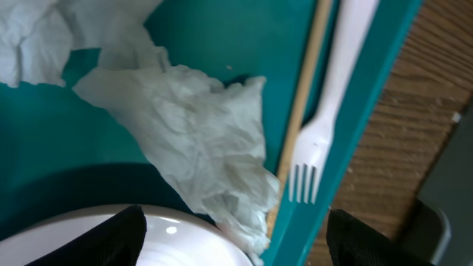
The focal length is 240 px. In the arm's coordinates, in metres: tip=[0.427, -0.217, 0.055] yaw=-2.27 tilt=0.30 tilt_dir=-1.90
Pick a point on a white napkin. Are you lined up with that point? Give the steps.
White napkin: pixel (191, 120)
Going straight down, the gripper lands at: (220, 184)
Offset right in the image ≈ -0.013 m
Offset up in the image ≈ 0.032 m
Image right, in the arm's axes = (cos(yaw), sin(yaw)) = (cos(-2.27), sin(-2.27)) = (-0.644, -0.765)
Image up, in the arm's axes = (-sin(yaw), cos(yaw)) = (0.765, -0.644)
Move = offset right × image right + offset up × image up = -0.013 × (-0.644, -0.765) + 0.032 × (0.765, -0.644) = (0.033, -0.011) m
Goal = tip + move = (0.427, -0.217) + (0.033, -0.011) = (0.460, -0.228) m
Length of the move = √(0.033² + (-0.011)²) = 0.035 m
Lined up (within 0.02 m)? 0.035 ≥ 0.02, so no
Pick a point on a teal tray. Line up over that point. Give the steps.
Teal tray: pixel (75, 166)
Going straight down, the gripper lands at: (220, 184)
Offset right in the image ≈ -0.072 m
Offset up in the image ≈ 0.003 m
Image right, in the arm's axes = (cos(yaw), sin(yaw)) = (cos(-2.27), sin(-2.27)) = (-0.644, -0.765)
Image up, in the arm's axes = (-sin(yaw), cos(yaw)) = (0.765, -0.644)
Move = offset right × image right + offset up × image up = -0.072 × (-0.644, -0.765) + 0.003 × (0.765, -0.644) = (0.049, 0.053) m
Goal = tip + move = (0.427, -0.217) + (0.049, 0.053) = (0.476, -0.164) m
Length of the move = √(0.049² + 0.053²) = 0.072 m
Lined up to begin with (within 0.02 m)? 0.072 ≥ 0.02, so no
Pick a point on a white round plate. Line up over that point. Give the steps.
White round plate: pixel (185, 242)
Going straight down, the gripper lands at: (220, 184)
Offset right in the image ≈ -0.018 m
Offset up in the image ≈ -0.057 m
Image right, in the arm's axes = (cos(yaw), sin(yaw)) = (cos(-2.27), sin(-2.27)) = (-0.644, -0.765)
Image up, in the arm's axes = (-sin(yaw), cos(yaw)) = (0.765, -0.644)
Move = offset right × image right + offset up × image up = -0.018 × (-0.644, -0.765) + (-0.057) × (0.765, -0.644) = (-0.032, 0.050) m
Goal = tip + move = (0.427, -0.217) + (-0.032, 0.050) = (0.395, -0.167) m
Length of the move = √((-0.032)² + 0.050²) = 0.059 m
Lined up to begin with (within 0.02 m)? 0.059 ≥ 0.02, so no
